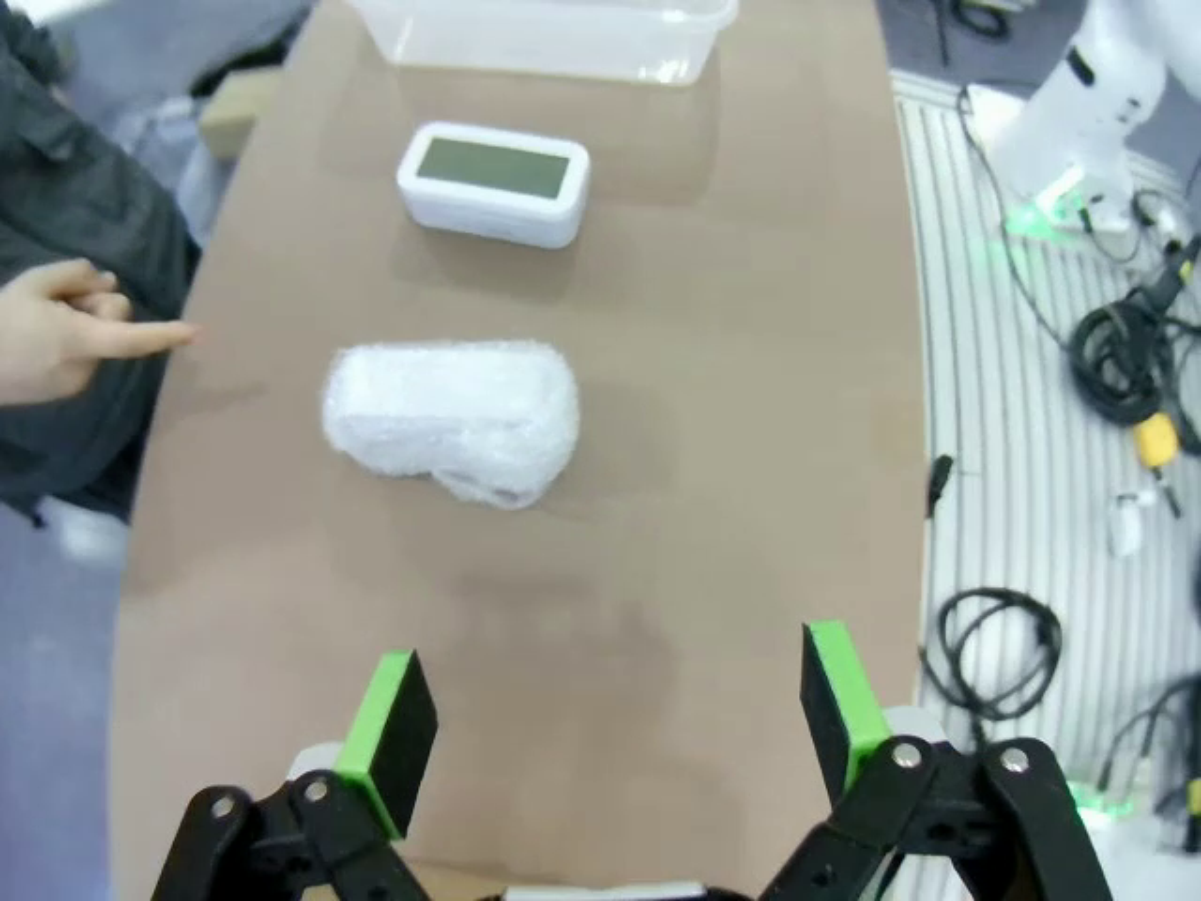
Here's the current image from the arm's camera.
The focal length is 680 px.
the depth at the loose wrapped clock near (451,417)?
38.1 cm

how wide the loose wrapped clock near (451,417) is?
8.9 cm

